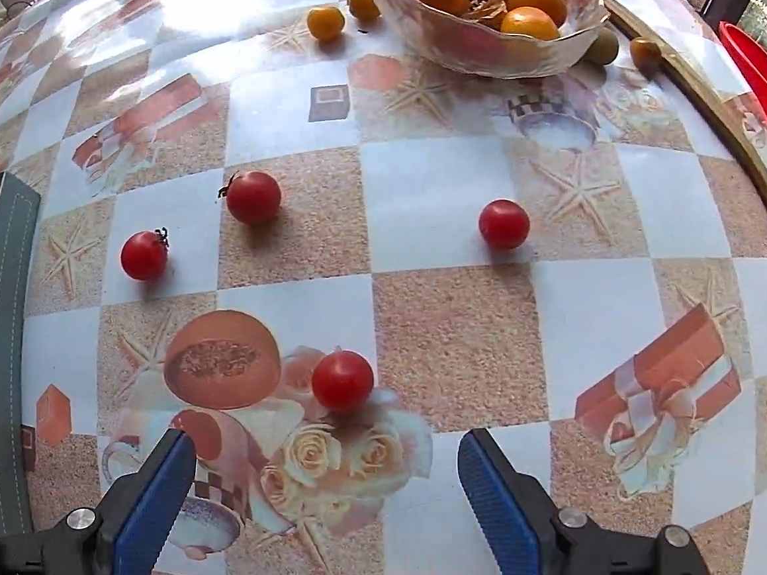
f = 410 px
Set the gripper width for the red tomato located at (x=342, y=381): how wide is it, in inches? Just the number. 0.8
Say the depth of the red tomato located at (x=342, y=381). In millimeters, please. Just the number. 134
